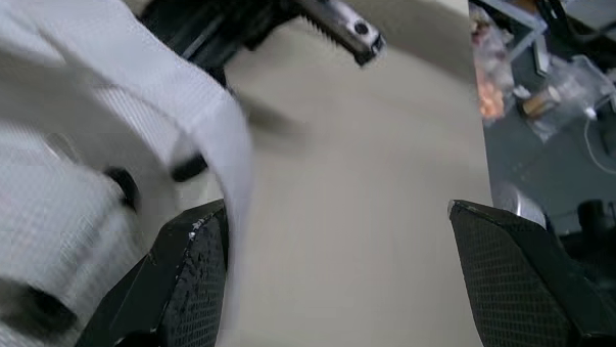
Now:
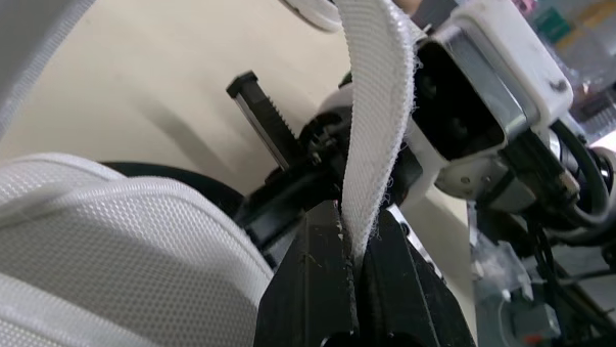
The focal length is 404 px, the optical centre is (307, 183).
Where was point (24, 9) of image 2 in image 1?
out of view
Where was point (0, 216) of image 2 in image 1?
out of view
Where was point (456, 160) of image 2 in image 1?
out of view
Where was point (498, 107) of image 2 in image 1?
out of view
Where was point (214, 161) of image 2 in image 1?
hidden
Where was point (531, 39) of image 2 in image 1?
out of view
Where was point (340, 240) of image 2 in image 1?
on the gripper
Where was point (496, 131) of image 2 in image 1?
out of view
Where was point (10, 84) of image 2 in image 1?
out of view
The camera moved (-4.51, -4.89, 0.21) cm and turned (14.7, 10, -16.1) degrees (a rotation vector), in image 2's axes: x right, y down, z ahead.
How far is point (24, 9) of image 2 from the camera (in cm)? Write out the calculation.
Same point in image 1: out of view, so can't triangulate
Estimated depth: about 7.5 cm
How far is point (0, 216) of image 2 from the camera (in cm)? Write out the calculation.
Same point in image 1: out of view, so can't triangulate
Estimated depth: about 8.7 cm
